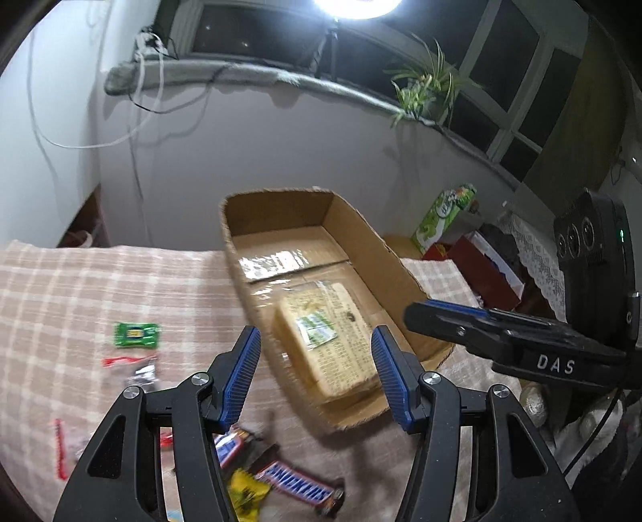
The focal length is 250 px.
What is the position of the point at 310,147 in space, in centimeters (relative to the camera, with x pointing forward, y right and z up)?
(58.2, -1.6, 30.5)

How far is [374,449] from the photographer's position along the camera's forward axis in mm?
176

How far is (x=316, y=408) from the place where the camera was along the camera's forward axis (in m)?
0.136

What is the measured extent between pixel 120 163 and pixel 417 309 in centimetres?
71.7

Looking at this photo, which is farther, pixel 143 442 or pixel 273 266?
pixel 273 266

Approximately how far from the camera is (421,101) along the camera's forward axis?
17.93 inches

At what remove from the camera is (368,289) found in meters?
0.310

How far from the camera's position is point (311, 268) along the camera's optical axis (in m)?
0.303

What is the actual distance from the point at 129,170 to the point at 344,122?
578 mm

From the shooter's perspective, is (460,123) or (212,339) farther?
(460,123)

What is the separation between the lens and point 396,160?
2.166ft

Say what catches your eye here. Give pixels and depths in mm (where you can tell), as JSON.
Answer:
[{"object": "open cardboard box", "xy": [248, 297]}, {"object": "green carton", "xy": [445, 213], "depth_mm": 773}, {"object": "red box", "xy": [482, 265], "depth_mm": 666}, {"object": "red-and-clear wrapper", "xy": [132, 366]}, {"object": "green candy", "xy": [136, 334], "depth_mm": 174}, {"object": "yellow packet", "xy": [244, 490]}]

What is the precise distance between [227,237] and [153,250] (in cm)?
12.0

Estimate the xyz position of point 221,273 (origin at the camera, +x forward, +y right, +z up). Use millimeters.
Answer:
(261, -106, -7)

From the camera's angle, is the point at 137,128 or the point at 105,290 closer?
the point at 105,290

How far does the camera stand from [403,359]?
0.277 ft

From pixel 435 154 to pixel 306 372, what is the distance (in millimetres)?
754

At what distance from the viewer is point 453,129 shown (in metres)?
1.358
